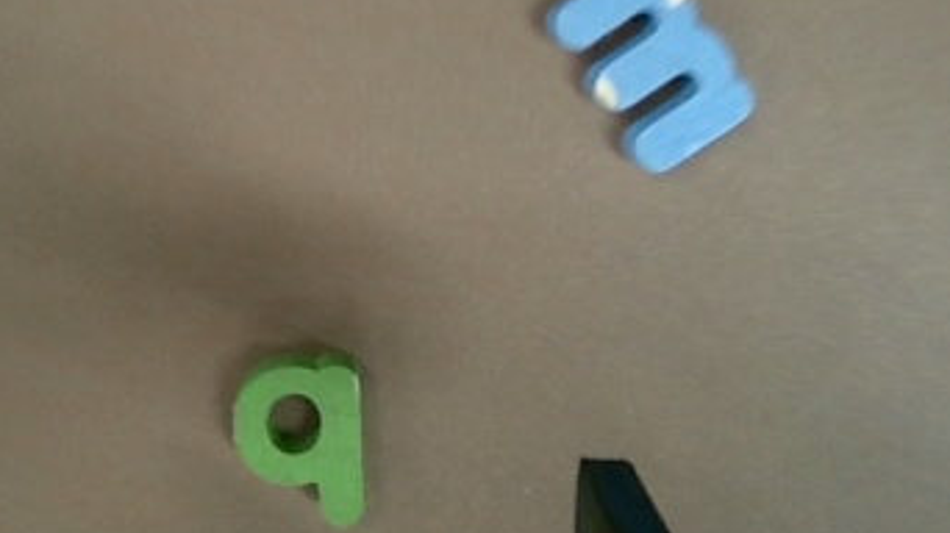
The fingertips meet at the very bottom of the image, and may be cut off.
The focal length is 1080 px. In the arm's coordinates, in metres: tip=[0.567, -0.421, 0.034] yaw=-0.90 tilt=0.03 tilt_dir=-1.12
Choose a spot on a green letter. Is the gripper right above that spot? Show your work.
Green letter: pixel (320, 462)
Where the gripper would land: (273, 431)
Offset right in the image ≈ 0.008 m
Offset up in the image ≈ -0.005 m
Image right, in the arm's axes = (cos(yaw), sin(yaw)) = (cos(-0.90), sin(-0.90)) = (0.622, -0.783)
Image up, in the arm's axes = (-sin(yaw), cos(yaw)) = (0.783, 0.622)
Move = offset right × image right + offset up × image up = 0.008 × (0.622, -0.783) + (-0.005) × (0.783, 0.622) = (0.001, -0.009) m
New position = tip + move = (0.567, -0.421) + (0.001, -0.009) = (0.568, -0.430) m
Distance to move = √(0.001² + (-0.009)²) = 0.009 m
Lined up (within 0.02 m)? 0.009 < 0.02, so yes
